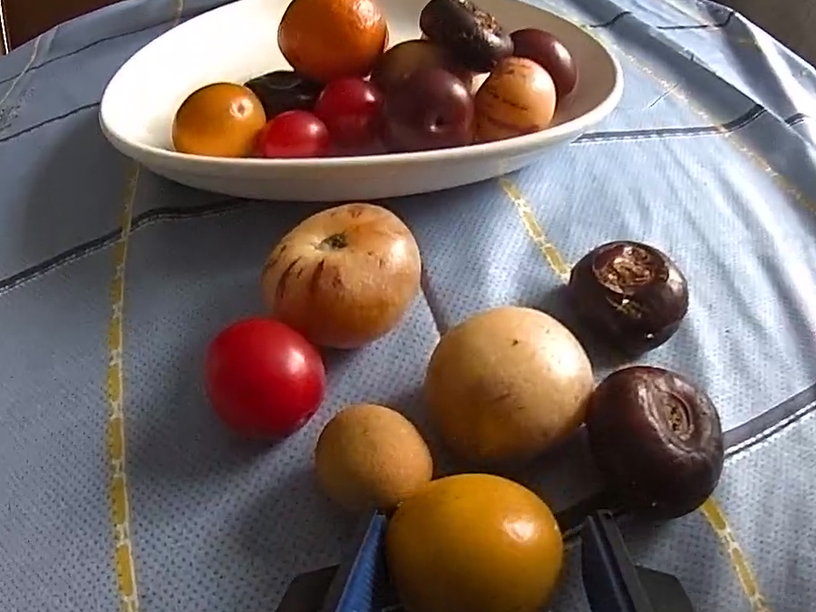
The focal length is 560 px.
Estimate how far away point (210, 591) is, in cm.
12.0
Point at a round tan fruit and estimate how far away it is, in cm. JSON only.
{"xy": [509, 384], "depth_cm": 13.1}
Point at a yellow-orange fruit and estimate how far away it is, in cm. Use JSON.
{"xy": [475, 557], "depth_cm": 10.1}
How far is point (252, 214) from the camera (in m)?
0.196
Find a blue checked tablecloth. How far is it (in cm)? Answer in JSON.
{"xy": [765, 219], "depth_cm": 23.4}
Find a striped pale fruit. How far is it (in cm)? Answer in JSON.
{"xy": [341, 274], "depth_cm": 13.9}
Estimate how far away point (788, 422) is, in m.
0.168
